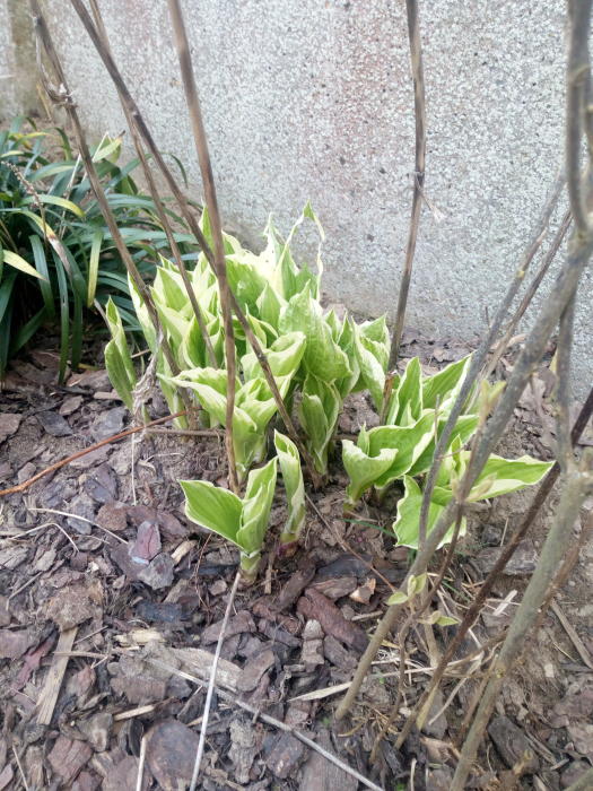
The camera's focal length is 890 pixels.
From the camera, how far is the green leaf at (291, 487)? 798 mm
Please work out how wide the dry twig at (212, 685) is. 4 mm
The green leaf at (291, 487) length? 96 mm
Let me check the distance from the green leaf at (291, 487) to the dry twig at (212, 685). 190 mm
